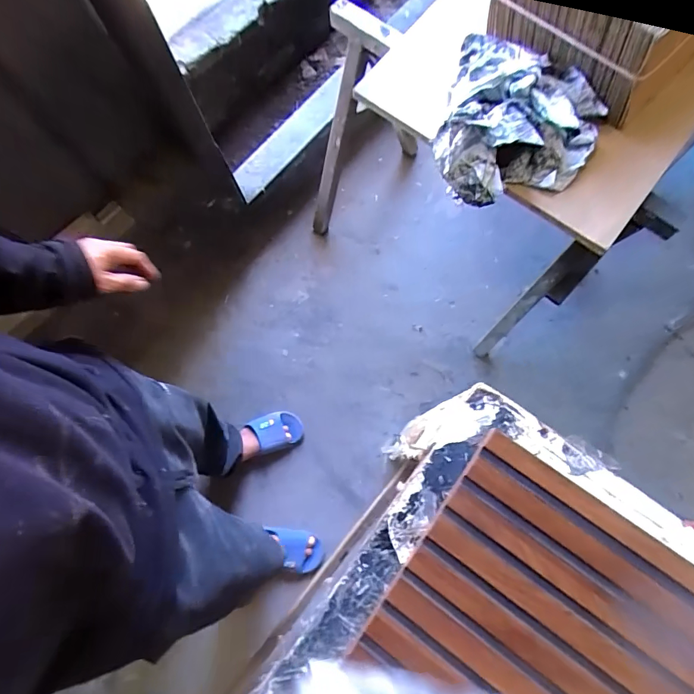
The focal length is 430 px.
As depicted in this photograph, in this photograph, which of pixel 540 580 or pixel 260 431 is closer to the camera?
pixel 540 580

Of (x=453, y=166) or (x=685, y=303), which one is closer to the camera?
(x=453, y=166)

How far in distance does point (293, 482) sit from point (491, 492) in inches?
35.97

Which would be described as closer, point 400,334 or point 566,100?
point 566,100

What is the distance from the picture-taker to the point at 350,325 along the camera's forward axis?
1303 millimetres

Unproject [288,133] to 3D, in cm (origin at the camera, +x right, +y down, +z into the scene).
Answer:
(-17.0, -62.0, 124.0)

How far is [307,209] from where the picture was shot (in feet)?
4.574

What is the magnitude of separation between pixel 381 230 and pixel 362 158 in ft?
1.001

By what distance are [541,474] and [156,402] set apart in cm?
46.0

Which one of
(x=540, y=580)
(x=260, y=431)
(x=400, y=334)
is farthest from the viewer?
(x=400, y=334)

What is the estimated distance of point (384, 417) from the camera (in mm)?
1245

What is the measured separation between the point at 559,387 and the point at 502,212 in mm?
576

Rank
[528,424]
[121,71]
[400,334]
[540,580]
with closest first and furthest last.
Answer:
[540,580] → [528,424] → [121,71] → [400,334]

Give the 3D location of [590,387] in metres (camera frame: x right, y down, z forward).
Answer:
(0.720, 0.120, 1.265)

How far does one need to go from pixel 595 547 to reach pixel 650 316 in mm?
1214

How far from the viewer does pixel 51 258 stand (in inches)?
17.46

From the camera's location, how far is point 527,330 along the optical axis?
1.318 meters

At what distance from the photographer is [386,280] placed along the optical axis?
133.2 cm

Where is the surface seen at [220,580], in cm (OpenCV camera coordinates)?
(-16.3, 30.0, 55.2)

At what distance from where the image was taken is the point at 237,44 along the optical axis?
1596mm

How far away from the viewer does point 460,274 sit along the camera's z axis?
1.367 metres

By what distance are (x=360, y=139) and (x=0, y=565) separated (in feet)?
4.918

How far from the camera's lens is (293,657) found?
37.8 cm
